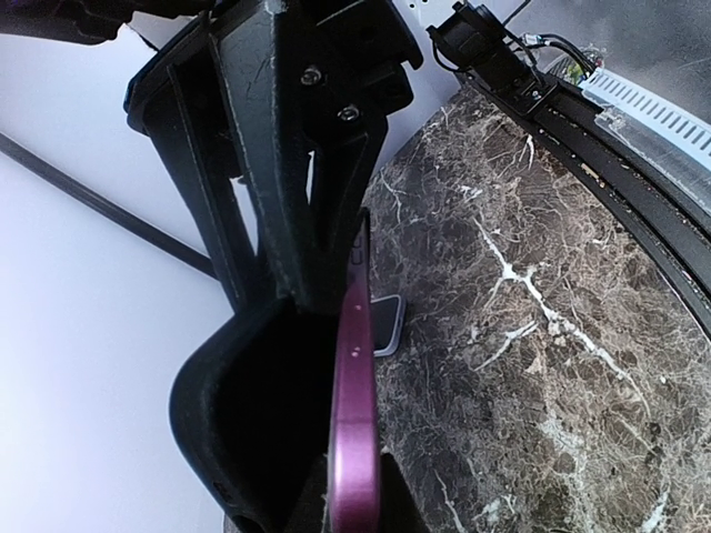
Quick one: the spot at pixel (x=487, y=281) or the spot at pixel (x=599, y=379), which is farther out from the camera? The spot at pixel (x=487, y=281)
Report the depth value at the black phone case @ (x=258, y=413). 7.1 cm
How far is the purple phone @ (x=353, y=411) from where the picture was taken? 6.3 cm
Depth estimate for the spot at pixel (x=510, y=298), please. 32.8 cm
